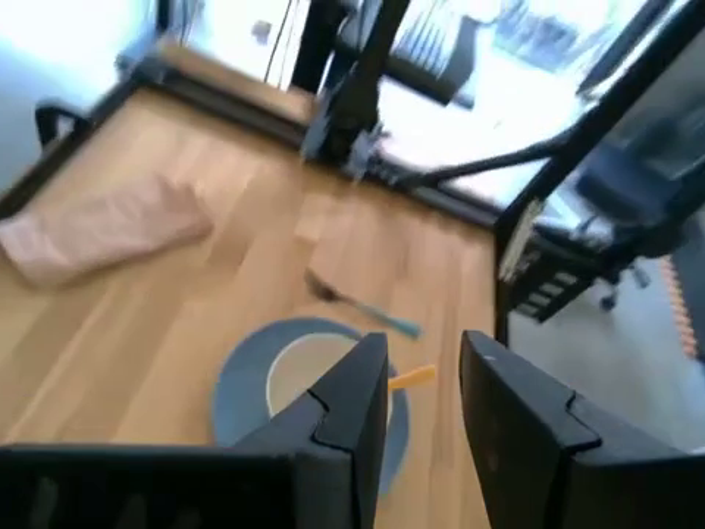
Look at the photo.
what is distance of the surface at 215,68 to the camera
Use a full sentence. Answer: In camera coordinates, the surface at 215,68 has a depth of 0.96 m.
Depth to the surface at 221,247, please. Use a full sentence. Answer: Relative to the camera, the surface at 221,247 sits at a depth of 0.71 m.
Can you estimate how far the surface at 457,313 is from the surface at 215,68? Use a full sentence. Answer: The distance of the surface at 215,68 from the surface at 457,313 is about 0.67 m.
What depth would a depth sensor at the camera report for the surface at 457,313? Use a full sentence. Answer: The distance between the camera and the surface at 457,313 comes out to 0.80 m.
